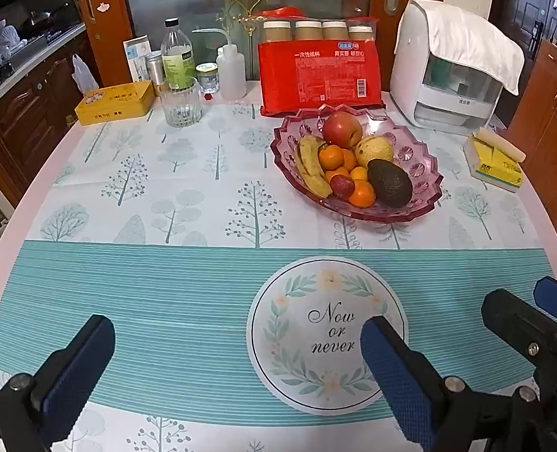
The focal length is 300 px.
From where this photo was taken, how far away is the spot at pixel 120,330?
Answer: 32.2 centimetres
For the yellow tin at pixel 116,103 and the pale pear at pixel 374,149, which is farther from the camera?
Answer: the yellow tin
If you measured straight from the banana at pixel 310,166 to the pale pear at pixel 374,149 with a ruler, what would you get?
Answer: 11.6 centimetres
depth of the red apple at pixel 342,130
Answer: 47.9 centimetres
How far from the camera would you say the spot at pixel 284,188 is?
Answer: 48.4 centimetres
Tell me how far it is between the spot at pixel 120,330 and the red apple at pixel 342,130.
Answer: 44.7 centimetres
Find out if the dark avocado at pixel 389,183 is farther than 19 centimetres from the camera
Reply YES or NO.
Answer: YES
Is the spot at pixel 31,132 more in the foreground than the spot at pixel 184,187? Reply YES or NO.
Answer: NO
